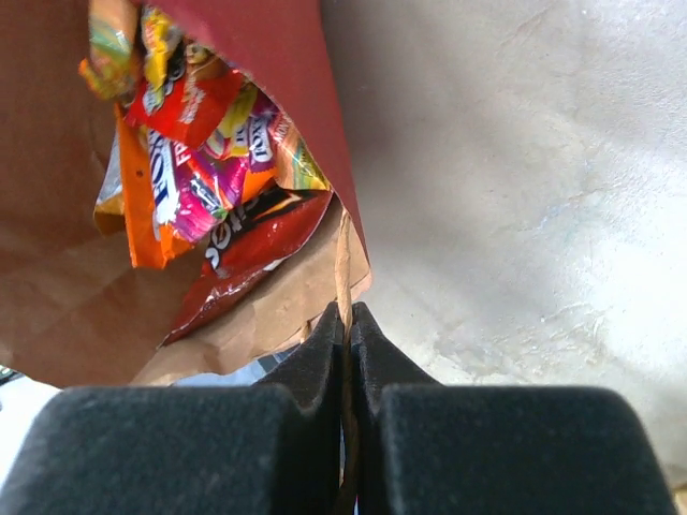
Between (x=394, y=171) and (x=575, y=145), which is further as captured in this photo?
(x=394, y=171)

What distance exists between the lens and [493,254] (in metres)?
0.258

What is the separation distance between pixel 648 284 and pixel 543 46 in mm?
126

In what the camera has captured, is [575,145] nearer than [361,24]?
Yes

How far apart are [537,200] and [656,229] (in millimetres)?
57

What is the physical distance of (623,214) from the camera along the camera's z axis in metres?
0.199

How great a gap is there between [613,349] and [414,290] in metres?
0.134

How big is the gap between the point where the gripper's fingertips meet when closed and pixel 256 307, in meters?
0.103

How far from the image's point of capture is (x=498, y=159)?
0.237 m

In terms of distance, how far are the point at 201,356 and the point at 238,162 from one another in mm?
112

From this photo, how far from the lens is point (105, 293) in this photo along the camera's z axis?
276 millimetres

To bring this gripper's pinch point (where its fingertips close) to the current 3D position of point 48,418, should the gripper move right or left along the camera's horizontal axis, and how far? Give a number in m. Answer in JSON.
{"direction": "left", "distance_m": 0.023}

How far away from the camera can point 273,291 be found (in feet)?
0.767

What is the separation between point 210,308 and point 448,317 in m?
0.160

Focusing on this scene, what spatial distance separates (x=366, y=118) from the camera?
30.1 cm

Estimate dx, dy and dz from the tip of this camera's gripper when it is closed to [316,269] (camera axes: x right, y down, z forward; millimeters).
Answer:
(-17, -12, 71)

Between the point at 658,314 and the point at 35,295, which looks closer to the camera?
the point at 658,314

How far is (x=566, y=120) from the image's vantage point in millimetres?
206

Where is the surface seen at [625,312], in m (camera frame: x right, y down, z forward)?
(0.139, 0.025, 0.211)

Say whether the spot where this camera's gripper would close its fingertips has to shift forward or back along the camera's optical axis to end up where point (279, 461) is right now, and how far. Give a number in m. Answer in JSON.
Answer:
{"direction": "back", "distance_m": 0.115}

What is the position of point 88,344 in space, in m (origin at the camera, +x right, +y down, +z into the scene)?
(-0.159, 0.050, 0.254)

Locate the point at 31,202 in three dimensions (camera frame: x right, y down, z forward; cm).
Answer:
(-20.2, -3.9, 26.3)

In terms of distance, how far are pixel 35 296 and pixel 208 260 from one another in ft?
0.336

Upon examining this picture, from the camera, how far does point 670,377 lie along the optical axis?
0.671 feet

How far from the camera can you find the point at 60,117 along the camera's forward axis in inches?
10.70
